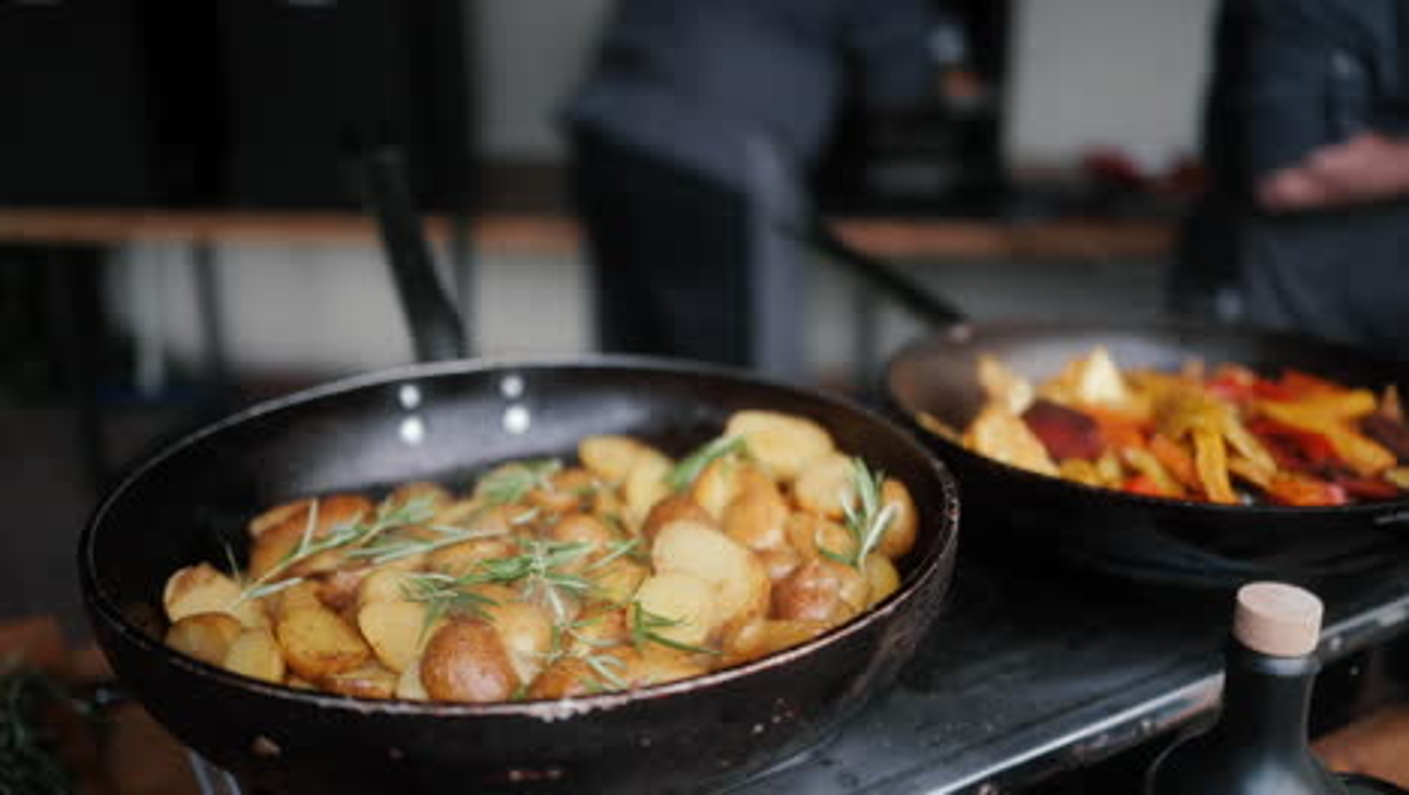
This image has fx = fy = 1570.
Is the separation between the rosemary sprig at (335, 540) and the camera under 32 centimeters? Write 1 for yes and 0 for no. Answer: 0
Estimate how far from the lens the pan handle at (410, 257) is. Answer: About 79.9 centimeters from the camera.
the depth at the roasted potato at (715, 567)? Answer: 61.6 centimeters, roughly.
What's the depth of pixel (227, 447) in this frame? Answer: Pixel (227, 447) sits about 70.8 centimeters away.
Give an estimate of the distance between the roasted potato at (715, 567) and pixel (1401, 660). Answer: 35.0 centimeters
